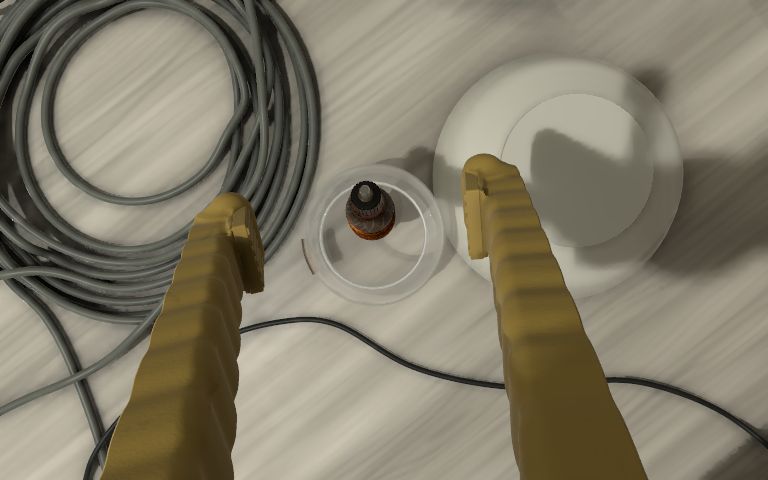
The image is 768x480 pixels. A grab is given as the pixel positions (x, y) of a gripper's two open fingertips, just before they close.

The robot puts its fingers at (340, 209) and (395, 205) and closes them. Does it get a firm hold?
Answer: Yes

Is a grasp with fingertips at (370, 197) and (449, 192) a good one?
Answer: No

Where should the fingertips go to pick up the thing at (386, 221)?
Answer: [[328, 211], [406, 206]]

